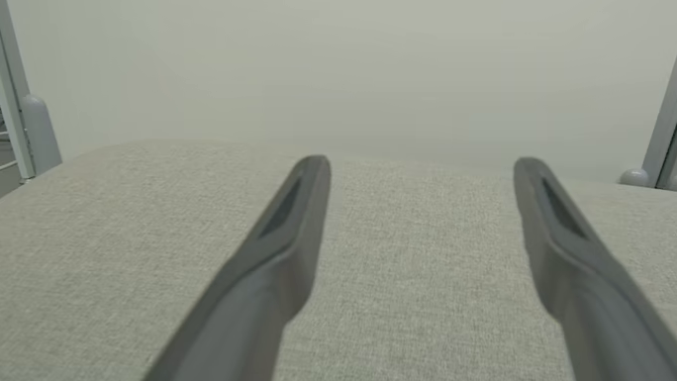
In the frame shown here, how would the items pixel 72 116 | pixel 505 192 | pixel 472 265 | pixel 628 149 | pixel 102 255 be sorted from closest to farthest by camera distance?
pixel 472 265 → pixel 102 255 → pixel 505 192 → pixel 628 149 → pixel 72 116

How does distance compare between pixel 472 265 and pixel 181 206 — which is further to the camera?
pixel 181 206

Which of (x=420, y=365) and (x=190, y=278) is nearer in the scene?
(x=420, y=365)

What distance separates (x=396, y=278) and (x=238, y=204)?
0.461ft

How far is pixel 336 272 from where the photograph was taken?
0.300 meters

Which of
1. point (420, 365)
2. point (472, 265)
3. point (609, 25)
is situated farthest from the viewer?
point (609, 25)

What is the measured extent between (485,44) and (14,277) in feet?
1.776

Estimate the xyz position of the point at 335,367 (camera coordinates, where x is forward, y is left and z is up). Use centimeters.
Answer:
(24.6, 0.0, -8.5)

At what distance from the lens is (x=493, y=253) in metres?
0.306

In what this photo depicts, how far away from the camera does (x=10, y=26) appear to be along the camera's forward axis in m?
0.829

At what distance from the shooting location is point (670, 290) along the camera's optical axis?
0.266 metres

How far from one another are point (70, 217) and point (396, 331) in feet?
0.830

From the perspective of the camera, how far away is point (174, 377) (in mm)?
68

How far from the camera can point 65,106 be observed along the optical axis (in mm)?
883

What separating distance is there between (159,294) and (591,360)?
271 millimetres

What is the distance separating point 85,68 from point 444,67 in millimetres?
570

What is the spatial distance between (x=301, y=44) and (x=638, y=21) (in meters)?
0.460

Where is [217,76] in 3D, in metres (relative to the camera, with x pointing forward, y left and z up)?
(0.766, 0.179, 0.172)

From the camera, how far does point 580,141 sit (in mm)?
645

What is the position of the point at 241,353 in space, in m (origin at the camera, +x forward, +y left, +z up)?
(0.071, 0.013, -0.022)

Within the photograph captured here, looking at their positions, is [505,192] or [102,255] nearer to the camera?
[102,255]

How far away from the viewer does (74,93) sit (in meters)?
0.863

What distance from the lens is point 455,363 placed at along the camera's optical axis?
24.0 cm
